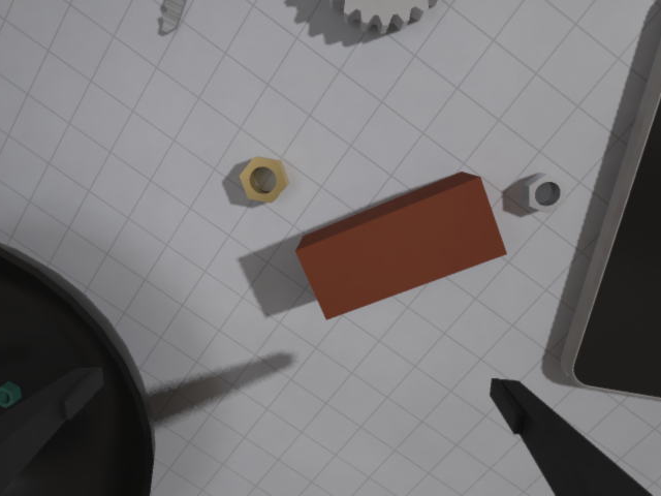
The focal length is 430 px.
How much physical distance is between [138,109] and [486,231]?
13.9 centimetres

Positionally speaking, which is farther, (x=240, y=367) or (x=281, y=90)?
(x=240, y=367)

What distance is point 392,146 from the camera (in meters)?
0.16

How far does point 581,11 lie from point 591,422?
16.3 cm

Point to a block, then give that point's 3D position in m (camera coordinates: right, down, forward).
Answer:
(401, 244), at (0.024, -0.001, 0.148)

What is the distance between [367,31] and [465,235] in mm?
81

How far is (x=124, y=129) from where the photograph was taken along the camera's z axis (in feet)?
0.55

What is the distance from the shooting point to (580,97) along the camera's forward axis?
0.516ft

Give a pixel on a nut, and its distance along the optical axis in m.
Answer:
(252, 185), 0.164 m

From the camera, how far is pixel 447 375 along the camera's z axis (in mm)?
187

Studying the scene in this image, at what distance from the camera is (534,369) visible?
0.18 m

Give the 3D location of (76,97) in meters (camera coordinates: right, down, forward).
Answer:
(-0.101, -0.060, 0.165)

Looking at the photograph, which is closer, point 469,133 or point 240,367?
point 469,133

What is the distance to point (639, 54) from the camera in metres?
0.15

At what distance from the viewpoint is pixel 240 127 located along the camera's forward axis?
165mm

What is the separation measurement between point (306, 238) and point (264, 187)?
2.7cm

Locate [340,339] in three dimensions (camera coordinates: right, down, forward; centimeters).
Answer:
(0.4, 4.0, 18.5)

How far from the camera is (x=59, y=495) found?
0.655 feet
